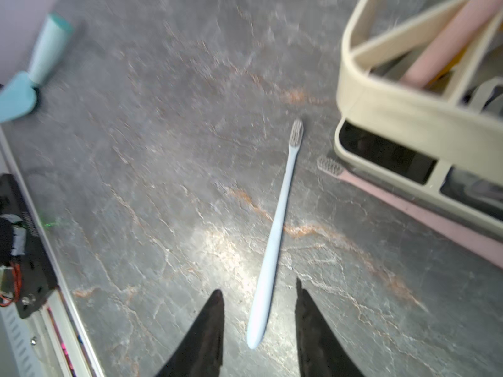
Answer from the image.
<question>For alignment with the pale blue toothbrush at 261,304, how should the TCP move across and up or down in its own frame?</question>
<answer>2 mm right; 84 mm down</answer>
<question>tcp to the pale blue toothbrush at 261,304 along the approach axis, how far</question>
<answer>59 mm</answer>
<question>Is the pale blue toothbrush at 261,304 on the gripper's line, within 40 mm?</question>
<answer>No</answer>
